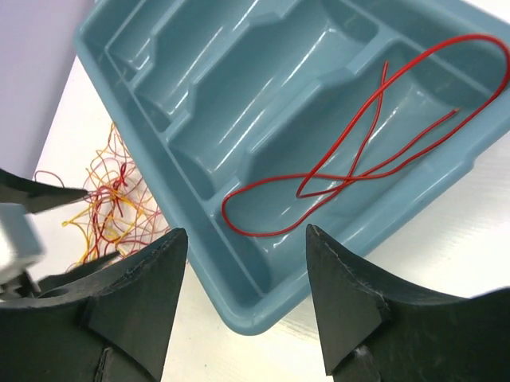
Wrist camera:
Q: Estimate the camera's range to the teal plastic compartment tray located at (x=227, y=95). Use cm. Number only.
A: 37.4
Q: Left of the end effector or right of it, where's the teal plastic compartment tray located at (x=227, y=95)?
A: left
